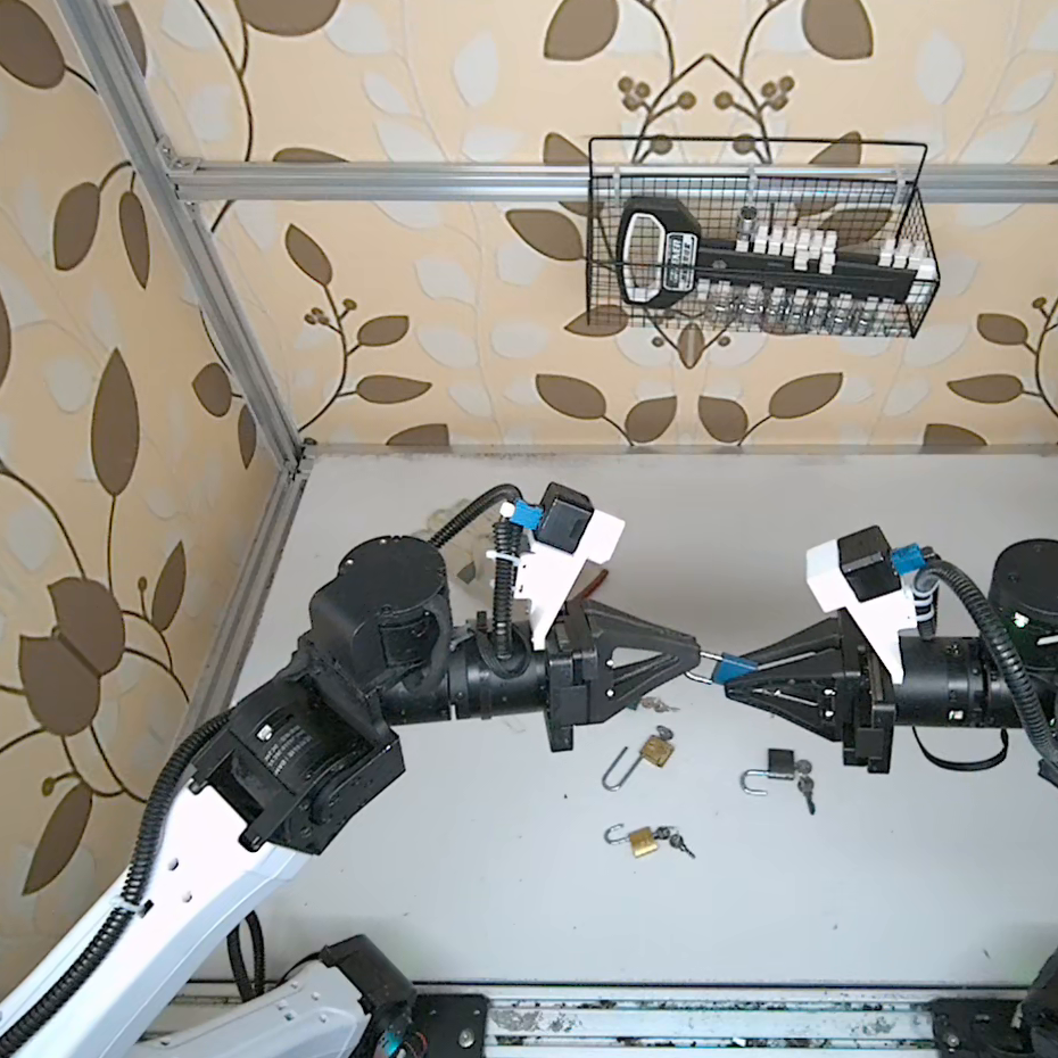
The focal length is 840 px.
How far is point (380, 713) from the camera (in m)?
0.45
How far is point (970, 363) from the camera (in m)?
1.14
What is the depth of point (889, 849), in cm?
86.3
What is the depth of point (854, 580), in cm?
47.2
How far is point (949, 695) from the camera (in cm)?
50.0
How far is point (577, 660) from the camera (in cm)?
47.2
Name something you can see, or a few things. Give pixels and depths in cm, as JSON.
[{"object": "brass padlock long shackle", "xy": [658, 747], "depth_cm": 93.3}, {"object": "aluminium base rail", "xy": [544, 1044], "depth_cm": 76.6}, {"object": "brass padlock with keys", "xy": [642, 841], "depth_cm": 86.2}, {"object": "black padlock with keys", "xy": [780, 762], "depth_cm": 91.5}]
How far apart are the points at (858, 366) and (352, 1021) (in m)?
0.95
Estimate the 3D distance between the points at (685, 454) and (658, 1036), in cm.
75.8
